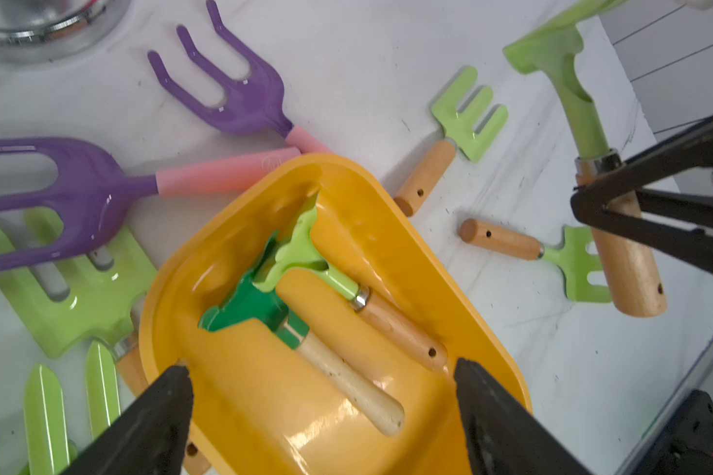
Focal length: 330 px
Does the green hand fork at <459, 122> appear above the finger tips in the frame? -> yes
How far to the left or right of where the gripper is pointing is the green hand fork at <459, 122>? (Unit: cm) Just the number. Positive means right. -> 14.6
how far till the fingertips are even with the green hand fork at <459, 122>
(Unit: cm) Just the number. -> 25.8
